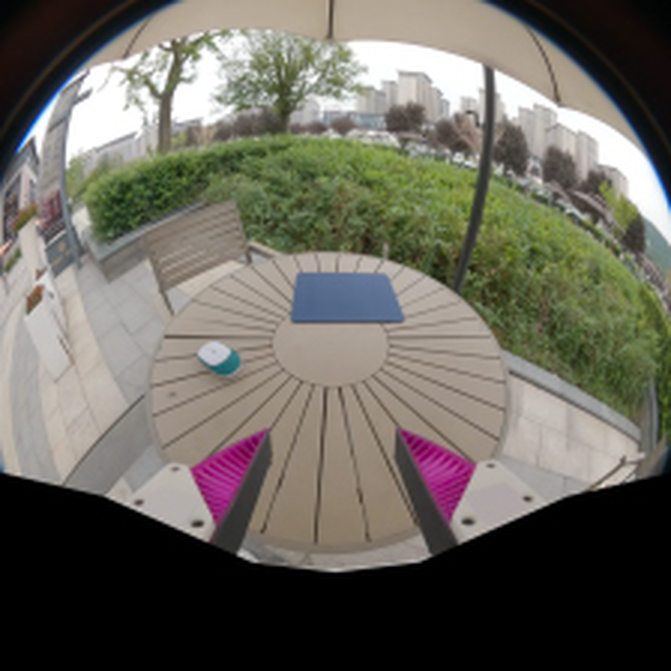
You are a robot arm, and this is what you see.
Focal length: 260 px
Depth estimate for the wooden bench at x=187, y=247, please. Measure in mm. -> 945 mm.
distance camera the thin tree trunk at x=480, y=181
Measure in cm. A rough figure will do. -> 73 cm.
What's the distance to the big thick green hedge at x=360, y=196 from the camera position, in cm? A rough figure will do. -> 181 cm.
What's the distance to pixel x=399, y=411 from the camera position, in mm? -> 410 mm.
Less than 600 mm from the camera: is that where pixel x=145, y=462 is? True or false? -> False.
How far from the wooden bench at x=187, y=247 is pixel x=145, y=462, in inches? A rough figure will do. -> 41 in.
